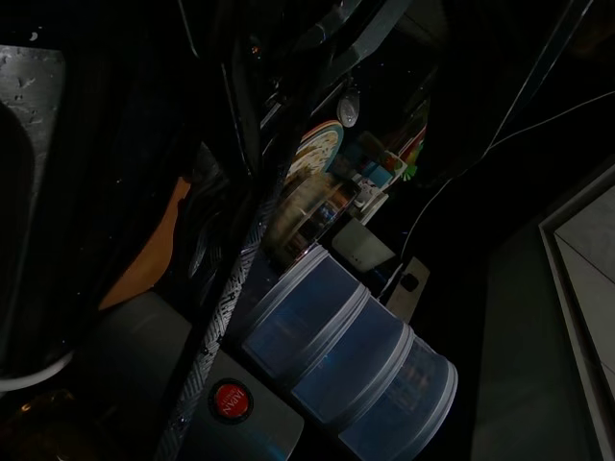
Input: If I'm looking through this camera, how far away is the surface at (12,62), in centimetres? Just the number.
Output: 17.5
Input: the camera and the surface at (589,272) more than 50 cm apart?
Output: yes
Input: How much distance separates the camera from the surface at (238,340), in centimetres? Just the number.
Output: 60.0
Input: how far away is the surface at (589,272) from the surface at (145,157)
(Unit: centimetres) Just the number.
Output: 120.2
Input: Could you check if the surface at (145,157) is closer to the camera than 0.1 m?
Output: no
